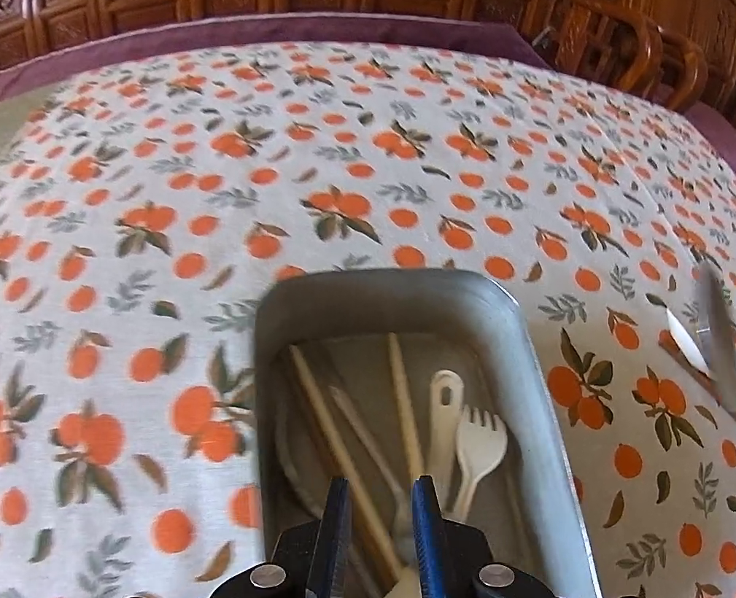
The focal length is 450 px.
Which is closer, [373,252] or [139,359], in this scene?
[139,359]

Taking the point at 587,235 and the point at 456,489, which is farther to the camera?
the point at 587,235

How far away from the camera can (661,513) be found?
19.5cm

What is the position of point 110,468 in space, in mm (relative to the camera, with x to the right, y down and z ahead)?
(-132, 79, 188)

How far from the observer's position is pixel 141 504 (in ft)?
0.587

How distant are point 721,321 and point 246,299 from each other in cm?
23.5

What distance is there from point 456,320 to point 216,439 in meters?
0.139

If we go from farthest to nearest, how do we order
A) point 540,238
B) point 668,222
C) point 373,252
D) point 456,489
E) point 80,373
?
point 668,222 > point 540,238 > point 373,252 > point 80,373 > point 456,489

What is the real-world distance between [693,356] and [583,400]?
0.344 feet

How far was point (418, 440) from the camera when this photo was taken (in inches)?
8.26

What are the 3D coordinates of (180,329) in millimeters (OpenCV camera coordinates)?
(-107, 15, 242)

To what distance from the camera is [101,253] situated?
27.6 cm

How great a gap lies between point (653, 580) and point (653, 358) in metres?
0.151

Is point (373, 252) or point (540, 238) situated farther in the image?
point (540, 238)

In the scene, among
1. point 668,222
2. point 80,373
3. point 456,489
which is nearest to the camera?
point 456,489

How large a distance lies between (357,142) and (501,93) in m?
0.232

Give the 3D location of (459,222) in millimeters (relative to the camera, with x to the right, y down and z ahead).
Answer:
(65, -57, 320)

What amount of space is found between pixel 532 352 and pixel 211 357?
164 mm

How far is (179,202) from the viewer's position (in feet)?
1.019

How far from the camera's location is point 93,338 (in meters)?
0.233

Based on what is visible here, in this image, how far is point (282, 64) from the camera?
0.479m

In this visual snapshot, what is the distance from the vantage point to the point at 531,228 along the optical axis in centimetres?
32.7

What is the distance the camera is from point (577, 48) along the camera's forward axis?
0.826m
